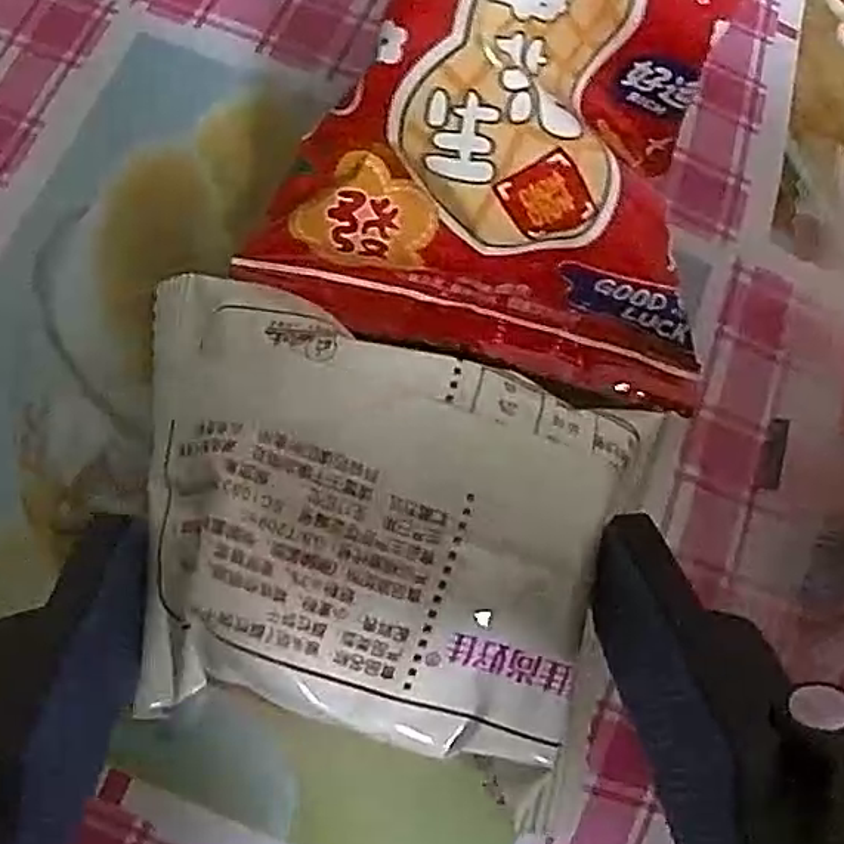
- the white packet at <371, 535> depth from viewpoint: 11.1 cm.
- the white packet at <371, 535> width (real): 5.9 cm.
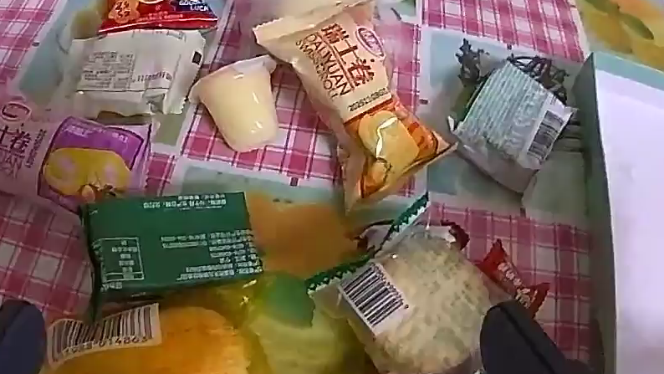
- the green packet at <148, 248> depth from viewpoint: 20.3 cm.
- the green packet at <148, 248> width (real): 4.1 cm.
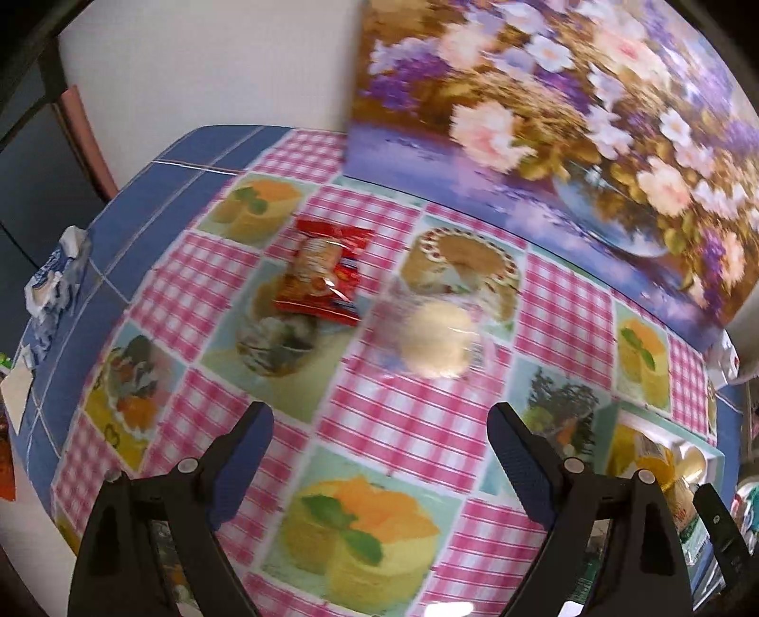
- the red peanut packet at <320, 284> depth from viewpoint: 21.7 cm.
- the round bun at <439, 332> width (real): 4.7 cm.
